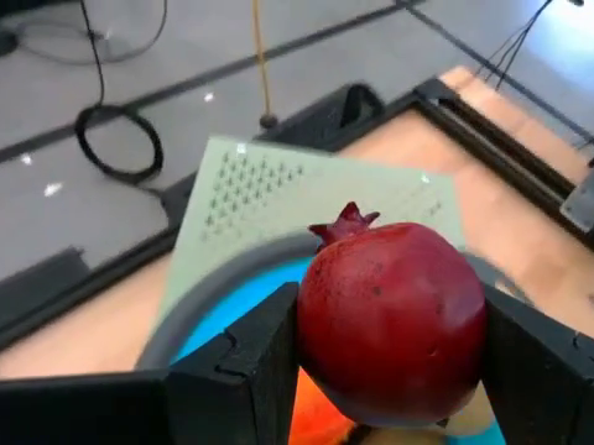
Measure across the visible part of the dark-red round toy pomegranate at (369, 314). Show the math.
True size ≈ 4.2 cm
Edge pixels: (299, 305), (484, 331)
Apparent size = √((484 - 299)² + (331 - 305)²) = 187 px
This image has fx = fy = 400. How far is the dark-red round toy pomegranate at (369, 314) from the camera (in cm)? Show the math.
Depth = focal length · true size / apparent size = 400 · 4.2 / 187 = 9.0 cm
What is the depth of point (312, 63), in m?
2.206
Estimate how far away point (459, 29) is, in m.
2.656
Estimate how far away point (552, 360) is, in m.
0.069
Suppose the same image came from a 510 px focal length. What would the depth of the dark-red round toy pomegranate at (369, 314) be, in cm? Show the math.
Depth = focal length · true size / apparent size = 510 · 4.2 / 187 = 11.5 cm
